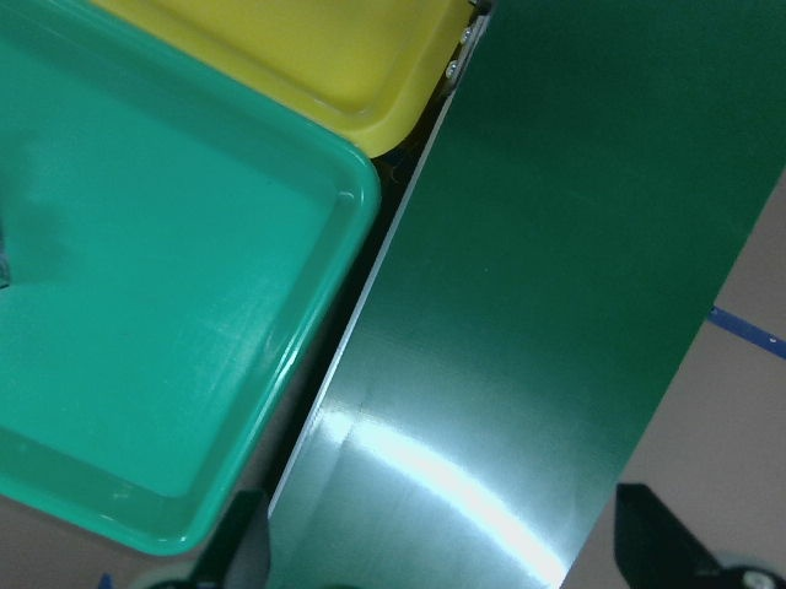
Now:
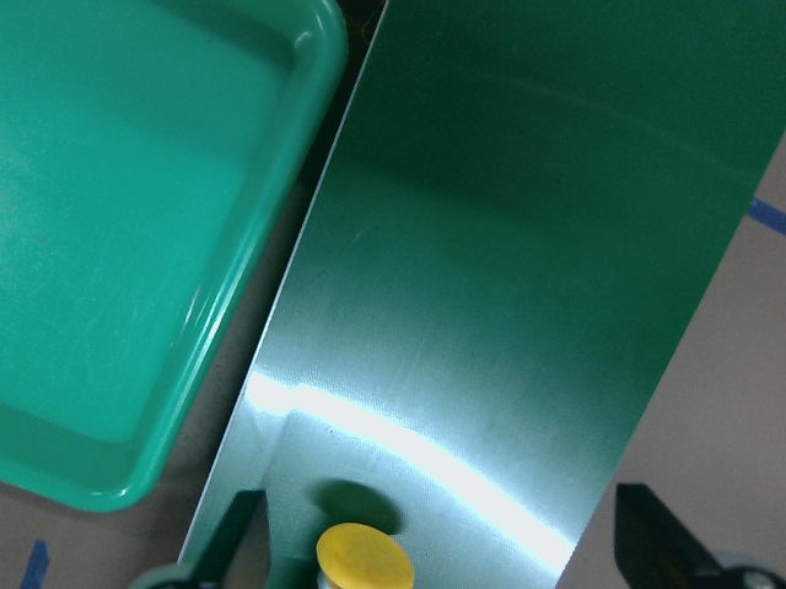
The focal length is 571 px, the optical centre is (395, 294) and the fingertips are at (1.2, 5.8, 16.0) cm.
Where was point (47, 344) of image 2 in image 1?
[124, 414]
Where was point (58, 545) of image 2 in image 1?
[122, 579]
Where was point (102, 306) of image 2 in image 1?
[171, 386]
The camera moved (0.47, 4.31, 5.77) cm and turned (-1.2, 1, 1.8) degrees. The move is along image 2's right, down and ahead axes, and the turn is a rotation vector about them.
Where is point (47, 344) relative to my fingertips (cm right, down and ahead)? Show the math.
Same point in image 1: (124, 414)
Lens distortion: small
Corrected for the turn = (124, 414) rotated by (1.2, -1, -1.8) degrees = (117, 411)
Disparity in x = 117 - 47 = 70 px
Pixels from centre = 117 - 395 = -278 px
Depth = (focal length * move right - pixels from centre * move ahead) / disparity = (571 * 0.47 - (-278) * 5.77) / 70 = (268.37 - (-1604.06)) / 70 = 1872.43 / 70 = 26.7 cm
Right of the camera = (x - centre x) * depth / focal length = (47 - 395) * 26.7 / 571 = -16.3 cm
Down from the camera = (y - centre y) * depth / focal length = (344 - 294) * 26.7 / 571 = 2.3 cm
Offset = (right, down, depth) - fingertips = (-16.3, 2.3, 26.7) - (1.2, 5.8, 16.0) = (-17.5, -3.5, 10.7) cm
Between the fingers? no
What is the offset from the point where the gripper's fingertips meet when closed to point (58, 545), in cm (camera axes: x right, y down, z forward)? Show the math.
Same point in image 1: (122, 579)
Lens distortion: small
Corrected for the turn = (122, 579) rotated by (1.2, -1, -1.8) degrees = (121, 575)
Disparity in x = 121 - 58 = 63 px
Pixels from centre = 121 - 395 = -274 px
Depth = (focal length * move right - pixels from centre * move ahead) / disparity = (571 * 0.47 - (-274) * 5.77) / 63 = (268.37 - (-1580.98)) / 63 = 1849.35 / 63 = 29.4 cm
Right of the camera ~ -17.5 cm
Down from the camera ~ 13.0 cm
Offset = (right, down, depth) - fingertips = (-17.5, 13.0, 29.4) - (1.2, 5.8, 16.0) = (-18.7, 7.2, 13.4) cm
Between the fingers? no
